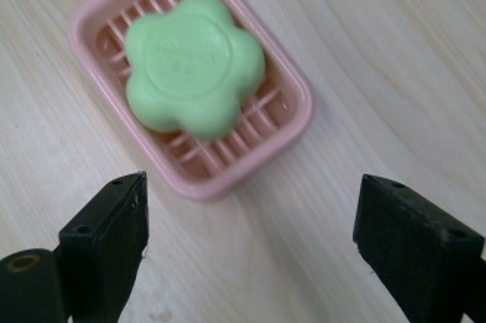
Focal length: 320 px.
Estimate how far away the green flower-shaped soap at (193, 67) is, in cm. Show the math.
Physical span ≈ 5.8 cm
Opposite edges: (132, 67), (264, 67)
Span in pixels = 264 − 132 = 132 px
Distance from the camera = focal length × physical span ÷ span in pixels = 320 × 5.8 ÷ 132 = 14.1 cm
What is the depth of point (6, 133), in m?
0.194
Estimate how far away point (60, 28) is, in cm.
19.8
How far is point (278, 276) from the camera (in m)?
0.176
